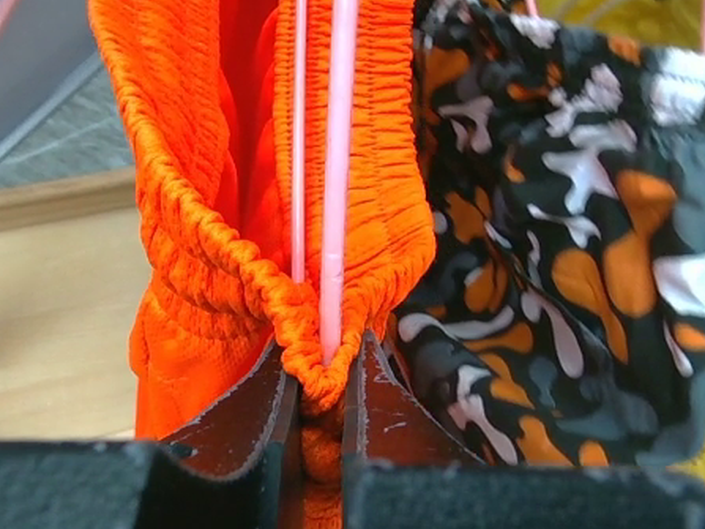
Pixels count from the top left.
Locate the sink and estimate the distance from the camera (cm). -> no sink in view
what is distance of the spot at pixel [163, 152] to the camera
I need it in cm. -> roughly 14.5 centimetres
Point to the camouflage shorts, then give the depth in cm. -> [568, 248], 24.5 centimetres
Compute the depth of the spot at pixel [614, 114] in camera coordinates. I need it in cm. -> roughly 21.3 centimetres
